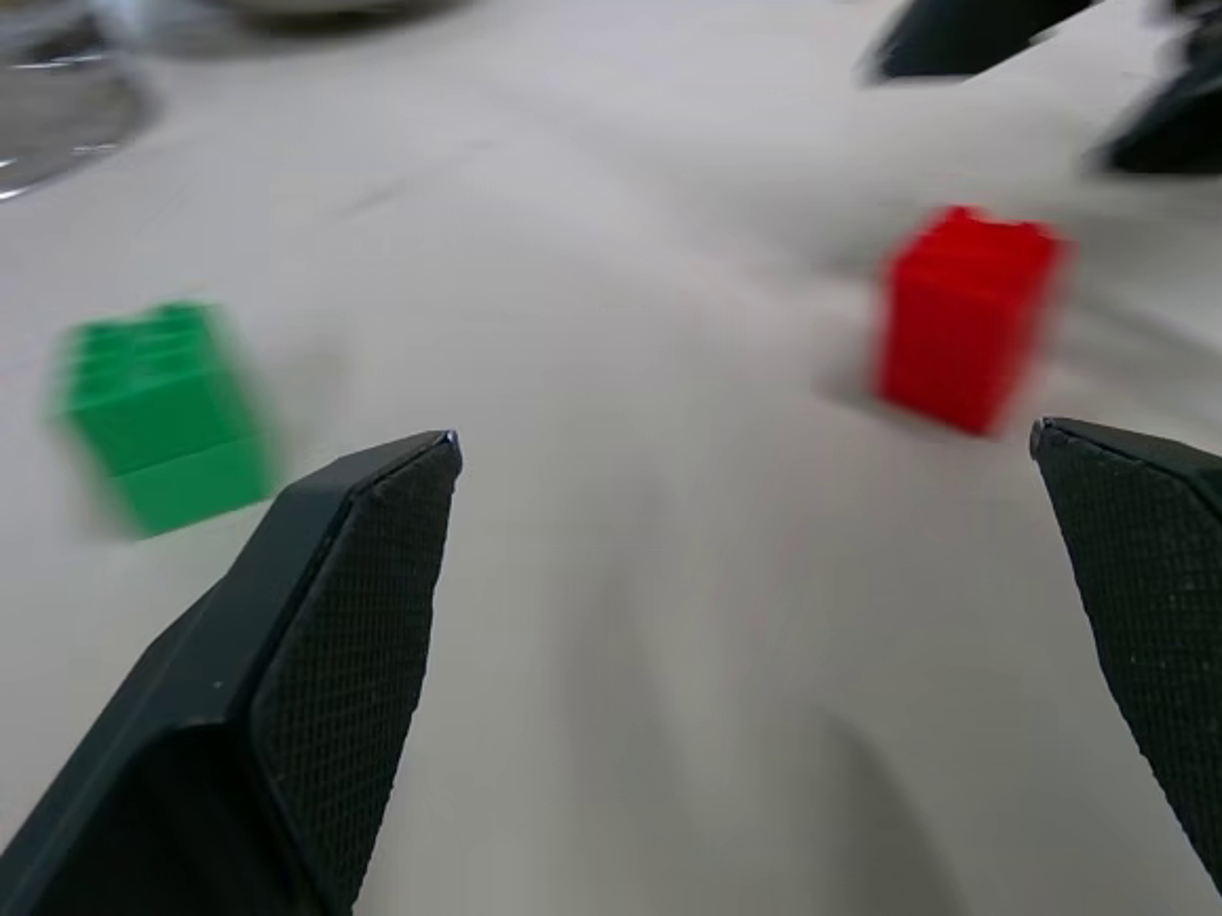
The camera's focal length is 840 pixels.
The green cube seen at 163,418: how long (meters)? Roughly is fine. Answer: 0.05 m
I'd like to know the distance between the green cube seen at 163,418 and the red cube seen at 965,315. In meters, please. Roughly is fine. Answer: 0.16 m
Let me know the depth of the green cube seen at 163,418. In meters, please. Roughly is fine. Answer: 0.16 m
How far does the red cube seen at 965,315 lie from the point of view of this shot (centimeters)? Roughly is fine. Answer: 18 cm
